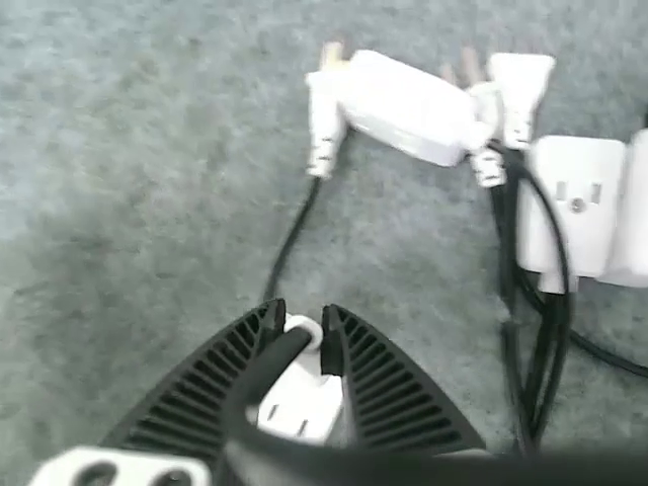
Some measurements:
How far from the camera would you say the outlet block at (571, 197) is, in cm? ~16.8 cm
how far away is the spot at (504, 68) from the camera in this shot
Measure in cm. ~18.2 cm
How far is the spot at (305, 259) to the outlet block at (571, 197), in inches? ~4.1 in
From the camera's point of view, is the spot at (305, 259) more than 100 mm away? yes
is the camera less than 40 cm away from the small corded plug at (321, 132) yes
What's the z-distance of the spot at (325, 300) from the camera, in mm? ~188 mm
